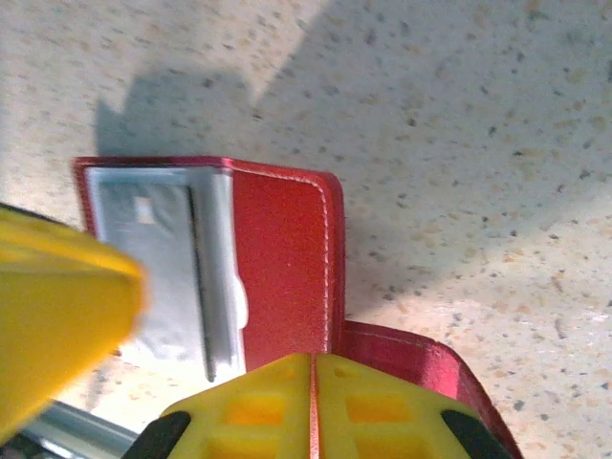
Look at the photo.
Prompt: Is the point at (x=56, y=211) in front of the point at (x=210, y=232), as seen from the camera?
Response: No

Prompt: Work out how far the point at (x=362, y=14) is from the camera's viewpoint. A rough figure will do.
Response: About 11cm

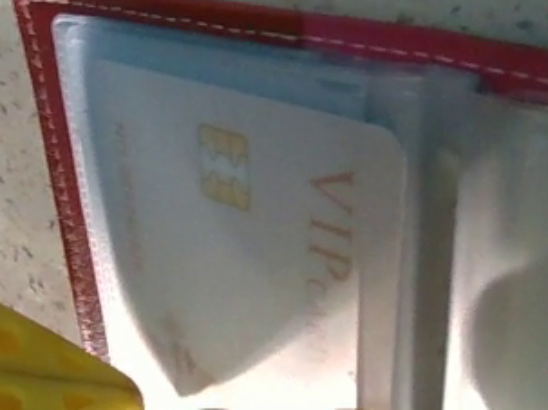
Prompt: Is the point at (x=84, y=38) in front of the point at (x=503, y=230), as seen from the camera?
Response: No

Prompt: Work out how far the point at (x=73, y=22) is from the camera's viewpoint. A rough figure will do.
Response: About 12cm

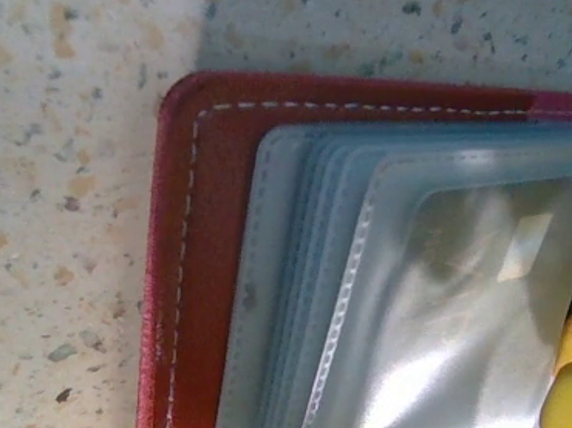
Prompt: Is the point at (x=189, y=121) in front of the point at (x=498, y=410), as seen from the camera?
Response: Yes

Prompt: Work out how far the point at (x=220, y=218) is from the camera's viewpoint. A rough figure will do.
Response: About 7cm

